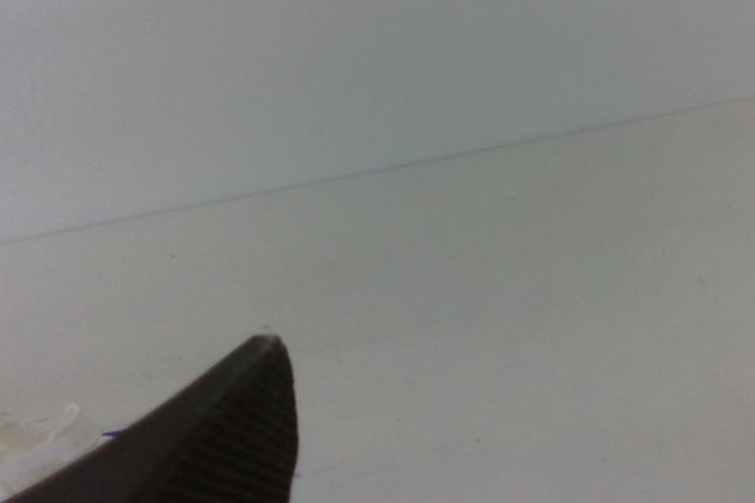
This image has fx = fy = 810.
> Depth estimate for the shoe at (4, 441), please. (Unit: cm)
39.3
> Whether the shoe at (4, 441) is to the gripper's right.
No
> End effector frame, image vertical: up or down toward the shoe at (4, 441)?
down
